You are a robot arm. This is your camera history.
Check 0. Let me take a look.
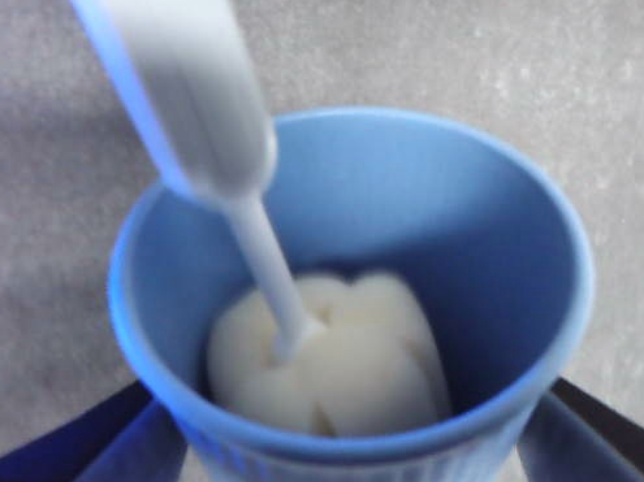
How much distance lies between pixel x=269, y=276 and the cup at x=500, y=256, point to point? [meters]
Roughly 0.044 meters
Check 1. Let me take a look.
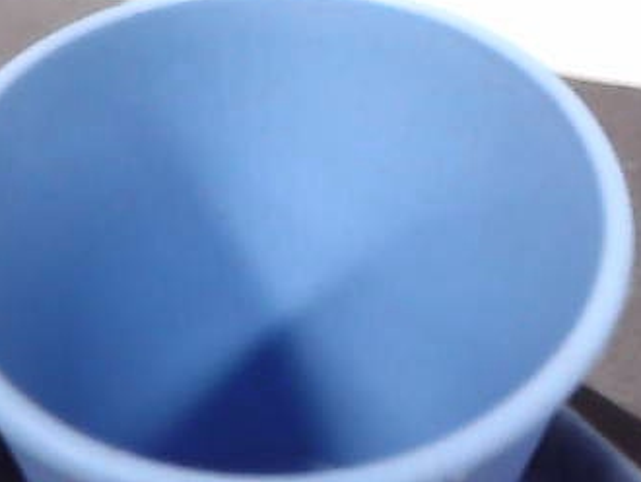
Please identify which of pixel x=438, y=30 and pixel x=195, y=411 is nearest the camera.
Pixel x=438, y=30
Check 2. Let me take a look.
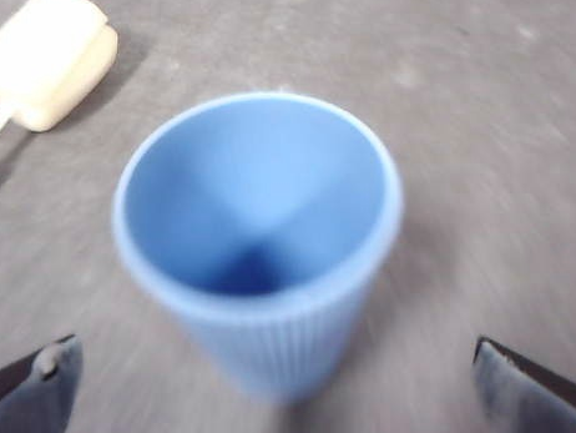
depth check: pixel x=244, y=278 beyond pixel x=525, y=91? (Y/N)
N
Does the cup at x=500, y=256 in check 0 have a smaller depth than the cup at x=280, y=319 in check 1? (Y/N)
Y
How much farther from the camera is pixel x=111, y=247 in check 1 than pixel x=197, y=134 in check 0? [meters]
0.039 meters
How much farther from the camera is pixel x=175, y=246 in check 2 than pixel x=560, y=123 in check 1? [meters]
0.095 meters
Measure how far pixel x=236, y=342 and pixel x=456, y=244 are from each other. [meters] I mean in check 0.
Roughly 0.049 meters
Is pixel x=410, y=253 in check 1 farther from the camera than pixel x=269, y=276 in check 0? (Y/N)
Y
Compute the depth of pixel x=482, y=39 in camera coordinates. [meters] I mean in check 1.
Roughly 0.105 meters
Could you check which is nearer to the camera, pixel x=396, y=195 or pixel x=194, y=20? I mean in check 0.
Pixel x=194, y=20
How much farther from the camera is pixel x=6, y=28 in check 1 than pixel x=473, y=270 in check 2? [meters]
0.607 meters
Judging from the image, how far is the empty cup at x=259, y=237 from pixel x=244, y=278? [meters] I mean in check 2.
Roughly 0.024 meters
